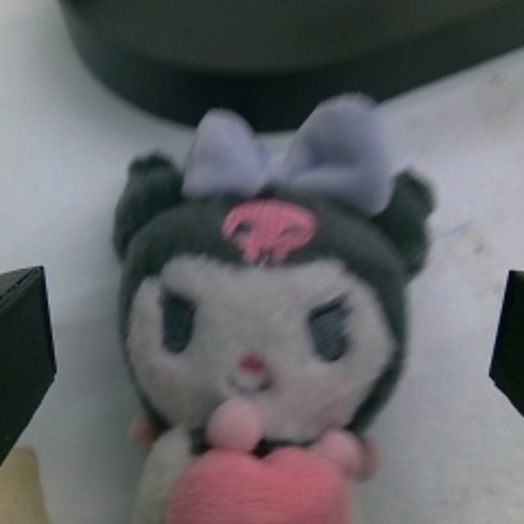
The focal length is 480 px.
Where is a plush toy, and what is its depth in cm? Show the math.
Pixel: (271, 245)
Opposite edges: (121, 310), (405, 310)
Size in the image = 405 - 121 = 284 px
Real size: about 6.0 cm
Depth = focal length * real size / size in the image = 480 * 6.0 / 284 = 10.1 cm
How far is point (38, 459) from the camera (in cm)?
12.9
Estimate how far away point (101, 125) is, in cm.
17.3
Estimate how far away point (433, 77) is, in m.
0.18
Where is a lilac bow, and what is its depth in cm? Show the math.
Pixel: (332, 167)
Opposite edges: (194, 139), (386, 157)
Size in the image = sqrt((386 - 194)^2 + (157 - 139)^2) = 193 px
Real size: about 4.4 cm
Depth = focal length * real size / size in the image = 480 * 4.4 / 193 = 10.9 cm
